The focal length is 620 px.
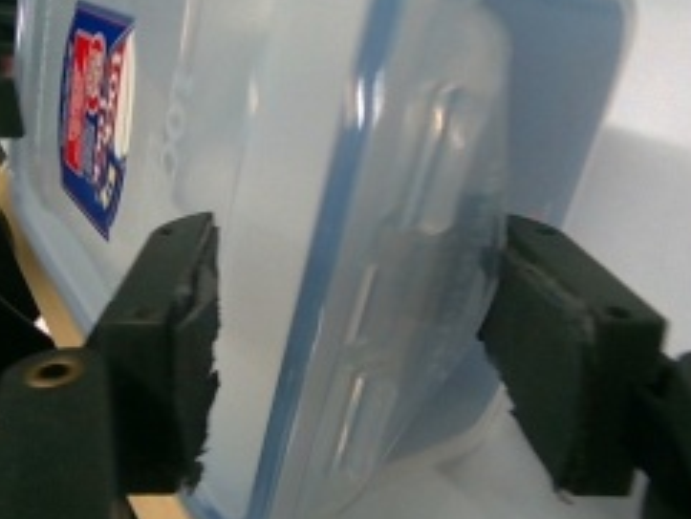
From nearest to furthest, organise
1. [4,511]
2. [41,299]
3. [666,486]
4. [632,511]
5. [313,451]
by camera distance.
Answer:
[4,511], [666,486], [313,451], [632,511], [41,299]

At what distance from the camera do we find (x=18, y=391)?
2.39 inches

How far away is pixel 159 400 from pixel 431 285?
0.044 meters

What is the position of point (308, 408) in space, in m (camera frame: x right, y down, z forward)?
(-0.006, 0.022, 0.093)

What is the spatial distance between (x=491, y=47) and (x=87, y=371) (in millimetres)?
68

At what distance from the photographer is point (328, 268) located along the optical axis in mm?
84

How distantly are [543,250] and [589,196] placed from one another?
0.242ft

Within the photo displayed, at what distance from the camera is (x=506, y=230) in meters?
0.098

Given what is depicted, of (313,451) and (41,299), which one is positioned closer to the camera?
(313,451)

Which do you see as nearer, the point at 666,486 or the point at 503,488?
the point at 666,486

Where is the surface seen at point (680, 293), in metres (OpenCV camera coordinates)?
(0.071, 0.007, 0.138)

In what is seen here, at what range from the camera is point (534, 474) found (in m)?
0.145

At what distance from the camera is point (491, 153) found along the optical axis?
0.304 ft

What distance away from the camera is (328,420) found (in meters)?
0.096

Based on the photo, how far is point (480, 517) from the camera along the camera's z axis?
0.149 m

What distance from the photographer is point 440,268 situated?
0.310ft

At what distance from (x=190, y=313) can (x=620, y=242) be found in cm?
11.1

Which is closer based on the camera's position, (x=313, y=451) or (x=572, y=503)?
(x=313, y=451)

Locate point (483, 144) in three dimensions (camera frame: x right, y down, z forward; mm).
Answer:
(20, -17, 91)

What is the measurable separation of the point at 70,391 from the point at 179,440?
1.7 cm

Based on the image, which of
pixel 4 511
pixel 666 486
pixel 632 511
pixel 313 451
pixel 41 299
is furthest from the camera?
pixel 41 299

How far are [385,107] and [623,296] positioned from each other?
0.122ft

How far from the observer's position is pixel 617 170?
154 mm
